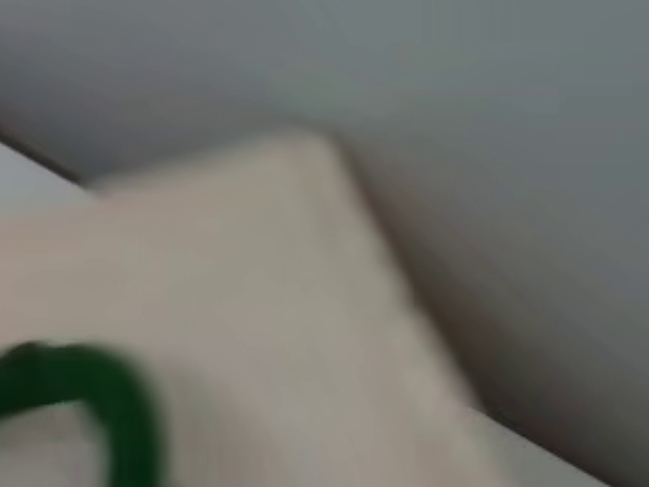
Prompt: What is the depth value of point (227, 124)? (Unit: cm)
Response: About 42.2 cm.

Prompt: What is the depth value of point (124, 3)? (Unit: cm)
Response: About 41.8 cm.

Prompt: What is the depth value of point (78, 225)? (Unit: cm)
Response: About 38.6 cm.

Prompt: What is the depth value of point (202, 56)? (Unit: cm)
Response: About 41.1 cm.

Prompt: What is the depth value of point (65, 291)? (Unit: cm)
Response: About 37.0 cm.

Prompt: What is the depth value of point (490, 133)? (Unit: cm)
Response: About 35.8 cm.

